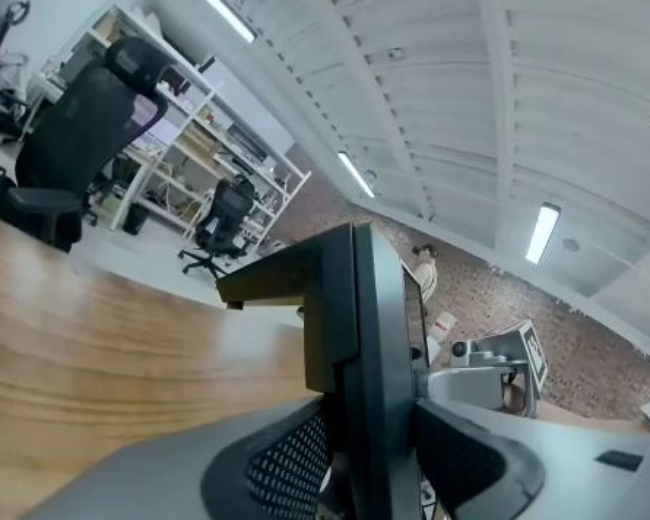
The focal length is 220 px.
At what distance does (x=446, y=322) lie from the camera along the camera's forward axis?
2.944 m

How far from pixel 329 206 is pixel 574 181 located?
4.962m

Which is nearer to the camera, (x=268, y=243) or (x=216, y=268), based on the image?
(x=216, y=268)

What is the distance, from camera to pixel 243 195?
7.216 feet

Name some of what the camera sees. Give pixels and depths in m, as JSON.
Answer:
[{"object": "black desk telephone", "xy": [365, 419], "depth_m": 0.070}]

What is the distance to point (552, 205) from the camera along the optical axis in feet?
4.261

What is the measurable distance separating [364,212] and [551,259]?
379.1 centimetres

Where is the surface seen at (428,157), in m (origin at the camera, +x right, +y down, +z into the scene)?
(1.364, -1.466, 2.696)

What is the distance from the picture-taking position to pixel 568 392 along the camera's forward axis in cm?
146.6

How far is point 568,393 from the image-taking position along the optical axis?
1.458 metres

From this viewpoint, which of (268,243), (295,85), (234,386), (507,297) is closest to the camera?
(234,386)

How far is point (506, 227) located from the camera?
2473mm

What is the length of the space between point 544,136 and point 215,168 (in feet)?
12.539

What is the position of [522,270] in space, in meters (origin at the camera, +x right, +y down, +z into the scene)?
(2.980, 0.115, 2.524)

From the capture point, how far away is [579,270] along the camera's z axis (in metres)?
1.840

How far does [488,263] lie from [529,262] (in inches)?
26.40

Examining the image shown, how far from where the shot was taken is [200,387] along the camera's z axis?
280 millimetres

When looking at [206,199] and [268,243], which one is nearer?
[206,199]
